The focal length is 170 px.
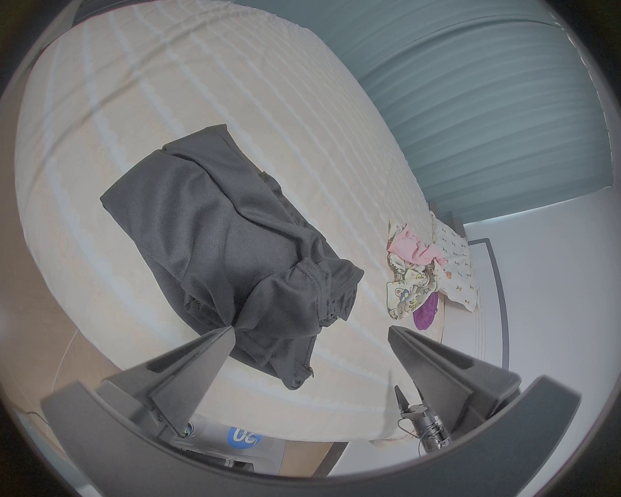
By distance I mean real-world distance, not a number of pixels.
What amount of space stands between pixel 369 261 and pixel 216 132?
0.360 m

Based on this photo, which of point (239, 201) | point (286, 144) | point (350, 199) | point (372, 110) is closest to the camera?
point (239, 201)

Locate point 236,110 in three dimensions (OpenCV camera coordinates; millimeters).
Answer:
(-114, -214, 201)

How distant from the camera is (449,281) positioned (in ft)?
2.651

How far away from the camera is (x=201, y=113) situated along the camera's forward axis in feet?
0.540

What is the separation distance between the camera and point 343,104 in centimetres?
47.0

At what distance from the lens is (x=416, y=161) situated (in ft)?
4.055

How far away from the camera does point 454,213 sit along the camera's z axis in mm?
1370

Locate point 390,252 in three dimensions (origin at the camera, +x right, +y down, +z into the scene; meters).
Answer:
(0.222, 0.011, 0.434)

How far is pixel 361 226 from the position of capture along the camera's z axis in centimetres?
36.7

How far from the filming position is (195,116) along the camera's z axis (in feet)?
0.524

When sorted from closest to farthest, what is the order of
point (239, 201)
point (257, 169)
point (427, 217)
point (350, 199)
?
point (239, 201)
point (257, 169)
point (350, 199)
point (427, 217)

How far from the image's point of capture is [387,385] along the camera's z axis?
1.166ft

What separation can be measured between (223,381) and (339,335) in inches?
7.57

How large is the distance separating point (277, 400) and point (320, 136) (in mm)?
477

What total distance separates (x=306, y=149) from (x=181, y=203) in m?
0.246

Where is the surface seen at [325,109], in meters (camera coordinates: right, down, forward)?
(0.041, -0.379, 0.374)

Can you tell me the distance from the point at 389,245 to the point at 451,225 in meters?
1.447

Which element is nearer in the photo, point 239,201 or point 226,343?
point 226,343

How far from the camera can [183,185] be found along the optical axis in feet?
0.416

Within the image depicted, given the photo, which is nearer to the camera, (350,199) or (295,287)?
(295,287)

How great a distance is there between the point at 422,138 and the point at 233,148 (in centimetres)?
157.7

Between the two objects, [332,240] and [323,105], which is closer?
[332,240]
